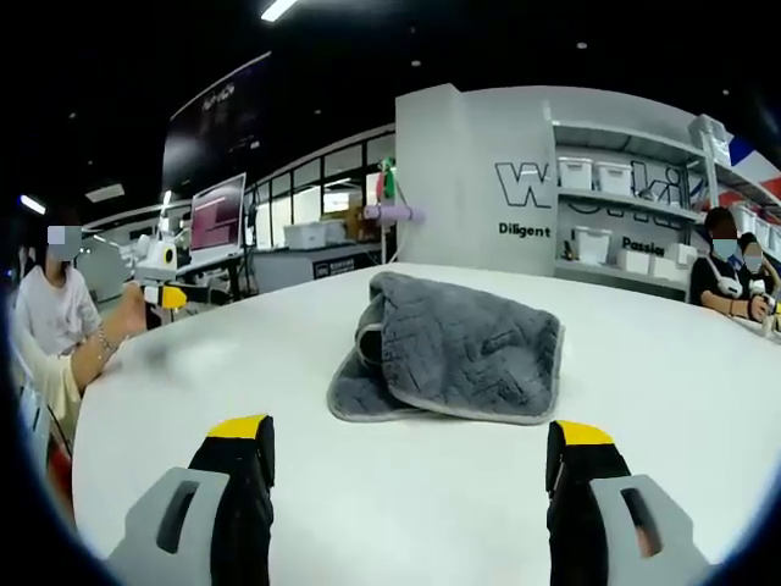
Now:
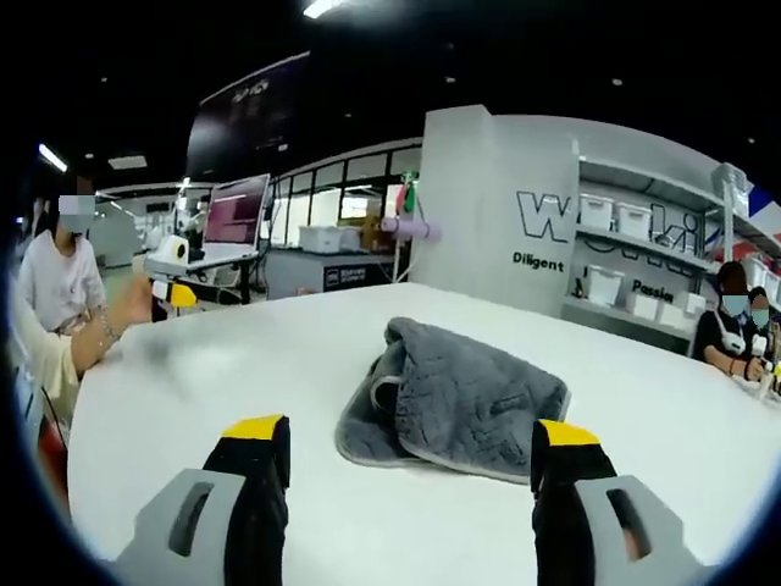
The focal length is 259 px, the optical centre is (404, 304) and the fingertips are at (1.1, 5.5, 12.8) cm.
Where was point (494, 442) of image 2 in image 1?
[490, 382]
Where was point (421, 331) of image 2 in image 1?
[400, 279]
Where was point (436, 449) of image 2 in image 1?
[429, 395]
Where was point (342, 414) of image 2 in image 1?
[333, 378]
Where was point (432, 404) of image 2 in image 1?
[417, 346]
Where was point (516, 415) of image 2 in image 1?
[509, 353]
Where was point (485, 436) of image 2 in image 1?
[478, 376]
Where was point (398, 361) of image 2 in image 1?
[379, 309]
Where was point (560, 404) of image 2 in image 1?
[555, 337]
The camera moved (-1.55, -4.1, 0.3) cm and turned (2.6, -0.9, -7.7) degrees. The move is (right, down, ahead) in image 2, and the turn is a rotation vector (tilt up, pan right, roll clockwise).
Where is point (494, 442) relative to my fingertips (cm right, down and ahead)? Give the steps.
In image 1: (490, 382)
Lens distortion: too large to triangulate
Estimated depth ≈ 21.1 cm
Right of the camera ≈ 8.6 cm
Down from the camera ≈ 13.2 cm
Offset = (right, down, depth) - fingertips = (8.6, 13.2, 21.1) - (1.1, 5.5, 12.8) = (7.5, 7.7, 8.3) cm
Would the fingertips close on that exact spot? no
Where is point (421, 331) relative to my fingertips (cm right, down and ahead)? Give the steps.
In image 1: (400, 279)
Lens distortion: small
With the camera's turn undone = (400, 279) rotated by (-2.6, 0.9, 7.7) degrees = (407, 291)
Parallax in y = 291 - 331 = -40 px
Pixels from centre = 291 - 304 = -13 px
Depth = (focal length * move down - pixels from centre * move ahead) / parallax = (259 * (-4.1) - (-13) * 0.3) / (-40) = (-1061.9 - (-3.9)) / (-40) = -1058 / (-40) = 26.4 cm
Right of the camera = (x - centre x) * depth / focal length = (421 - 404) * 26.4 / 259 = 1.7 cm
Down from the camera = (y - centre y) * depth / focal length = (331 - 304) * 26.4 / 259 = 2.8 cm
Offset = (right, down, depth) - fingertips = (1.7, 2.8, 26.4) - (1.1, 5.5, 12.8) = (0.6, -2.7, 13.6) cm
Would the fingertips close on that exact spot? no
